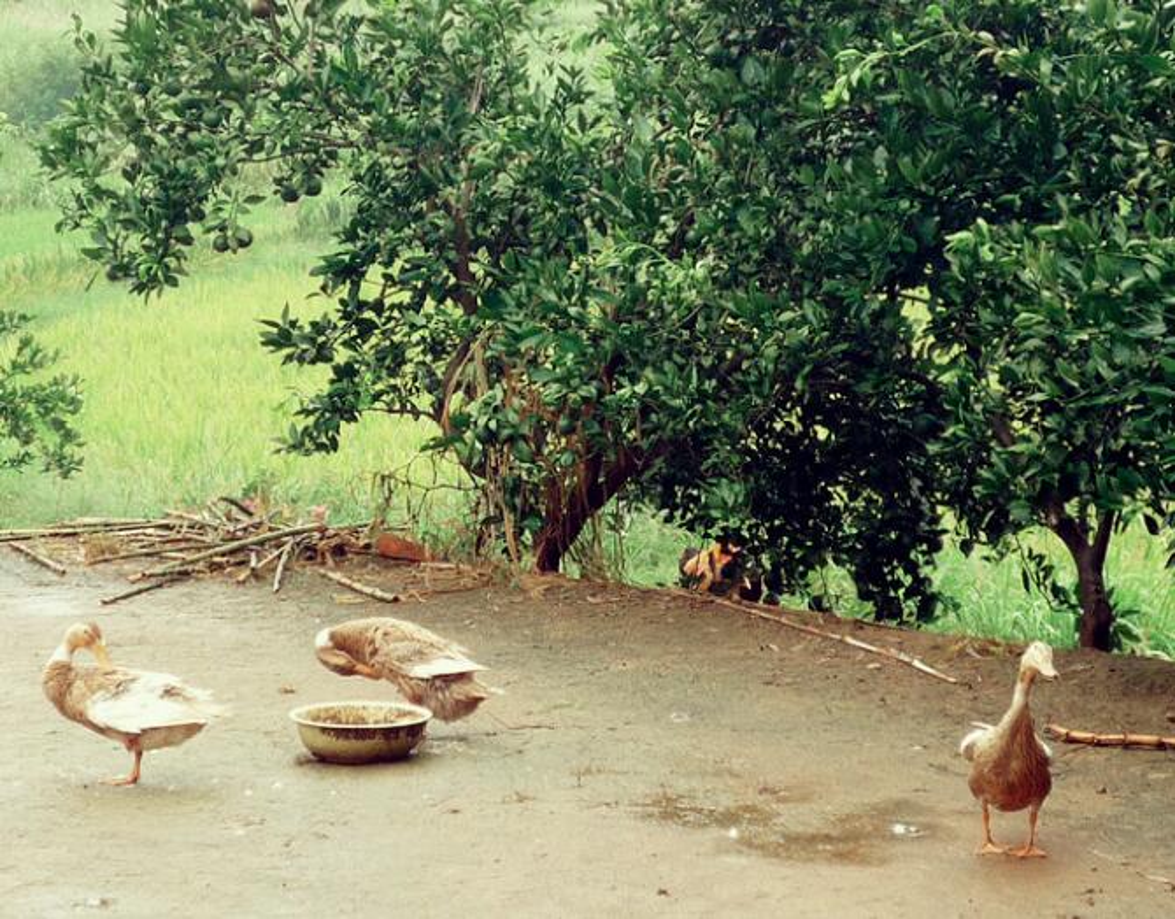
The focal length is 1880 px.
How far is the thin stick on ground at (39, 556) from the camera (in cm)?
1161.7
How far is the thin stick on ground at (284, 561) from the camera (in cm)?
1073.4
